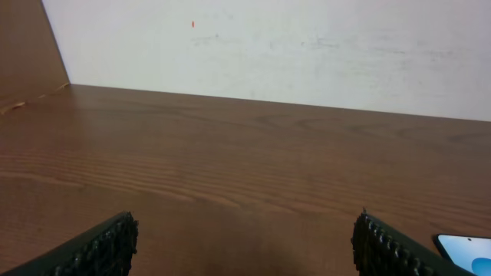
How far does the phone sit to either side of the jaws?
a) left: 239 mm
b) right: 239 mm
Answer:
b
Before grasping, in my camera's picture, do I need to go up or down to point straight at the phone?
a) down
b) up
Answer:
a
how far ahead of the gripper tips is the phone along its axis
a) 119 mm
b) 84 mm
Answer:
a
